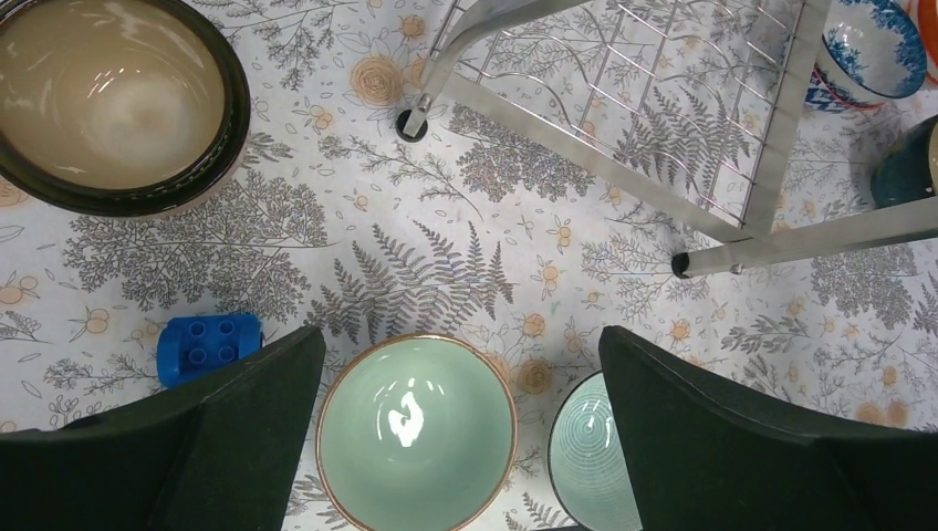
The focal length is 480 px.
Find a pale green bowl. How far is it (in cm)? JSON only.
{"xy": [415, 436], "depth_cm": 32.4}
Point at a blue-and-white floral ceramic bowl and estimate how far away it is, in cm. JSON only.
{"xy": [871, 58], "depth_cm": 45.9}
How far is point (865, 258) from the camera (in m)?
0.49
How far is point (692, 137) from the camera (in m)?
0.44
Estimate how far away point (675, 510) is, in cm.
9.6
